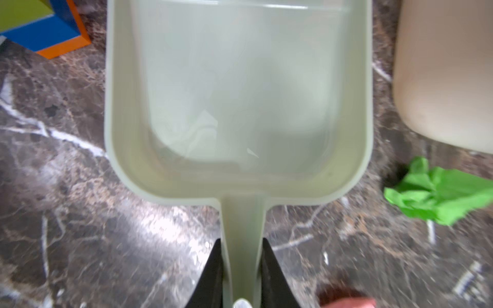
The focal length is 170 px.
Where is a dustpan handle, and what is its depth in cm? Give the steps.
Position in the image: (235, 233)
Edge pixels: (221, 251), (261, 251)
Size in pixels = 261 - 221 = 40 px
Real size ≈ 1.7 cm
Depth = focal length × real size / size in pixels = 170 × 1.7 / 40 = 7.2 cm
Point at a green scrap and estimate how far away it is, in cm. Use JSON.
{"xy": [437, 195], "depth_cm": 13.9}
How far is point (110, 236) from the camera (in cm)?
13.2
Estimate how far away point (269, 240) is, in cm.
14.6
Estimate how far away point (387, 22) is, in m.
0.159
